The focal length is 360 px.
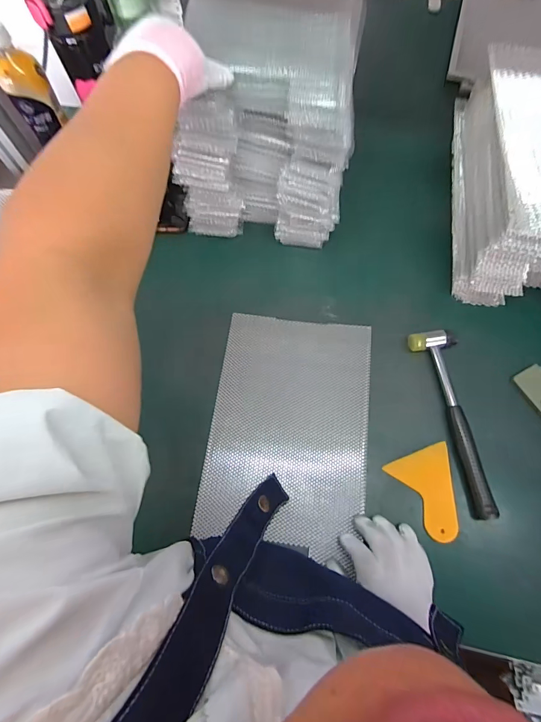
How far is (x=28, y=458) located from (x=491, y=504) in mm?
456

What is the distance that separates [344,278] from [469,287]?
17.3 centimetres

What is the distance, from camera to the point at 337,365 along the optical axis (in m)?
0.506

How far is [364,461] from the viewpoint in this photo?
45.0 centimetres

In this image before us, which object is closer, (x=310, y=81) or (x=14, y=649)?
(x=14, y=649)

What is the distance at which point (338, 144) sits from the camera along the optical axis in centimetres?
41.4

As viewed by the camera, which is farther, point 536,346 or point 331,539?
point 536,346

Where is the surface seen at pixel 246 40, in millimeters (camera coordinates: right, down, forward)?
(-29, -375, 425)

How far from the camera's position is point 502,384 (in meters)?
0.474

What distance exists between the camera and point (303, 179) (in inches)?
17.66

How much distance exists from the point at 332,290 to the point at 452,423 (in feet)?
0.833

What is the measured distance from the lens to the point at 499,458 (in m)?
0.451

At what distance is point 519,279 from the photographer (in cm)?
46.6

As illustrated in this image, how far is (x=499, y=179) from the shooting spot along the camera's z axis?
445mm

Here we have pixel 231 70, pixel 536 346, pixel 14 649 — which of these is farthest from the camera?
pixel 536 346

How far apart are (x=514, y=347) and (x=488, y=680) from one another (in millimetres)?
463

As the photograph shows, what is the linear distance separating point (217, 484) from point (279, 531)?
9.3 centimetres

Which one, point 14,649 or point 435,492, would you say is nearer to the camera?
point 14,649

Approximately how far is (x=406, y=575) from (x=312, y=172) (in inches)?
18.41

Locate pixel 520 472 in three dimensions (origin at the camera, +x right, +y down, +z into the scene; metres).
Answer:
(0.302, 0.134, 0.440)

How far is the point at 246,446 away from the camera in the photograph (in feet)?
1.542

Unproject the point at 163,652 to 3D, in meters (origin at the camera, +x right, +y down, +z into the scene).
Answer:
(-0.048, 0.130, 0.162)

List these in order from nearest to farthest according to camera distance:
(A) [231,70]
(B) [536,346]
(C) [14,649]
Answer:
(C) [14,649], (A) [231,70], (B) [536,346]
